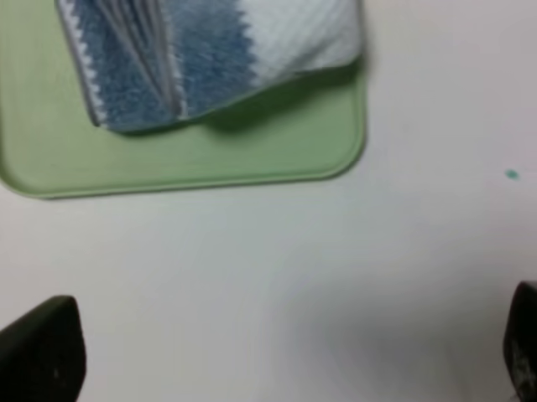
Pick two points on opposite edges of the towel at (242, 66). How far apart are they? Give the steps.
Physical span ≈ 17.5 cm
Edge pixels: (76, 66), (342, 66)
Span in the image = 342 - 76 = 266 px
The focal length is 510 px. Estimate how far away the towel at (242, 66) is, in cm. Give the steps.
Distance = focal length × physical span / span in the image = 510 × 17.5 / 266 = 33.6 cm
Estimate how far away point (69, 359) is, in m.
0.10
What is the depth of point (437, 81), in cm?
37.4
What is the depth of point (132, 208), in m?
0.37
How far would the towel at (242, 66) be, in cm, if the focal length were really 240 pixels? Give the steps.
Distance = focal length × physical span / span in the image = 240 × 17.5 / 266 = 15.8 cm
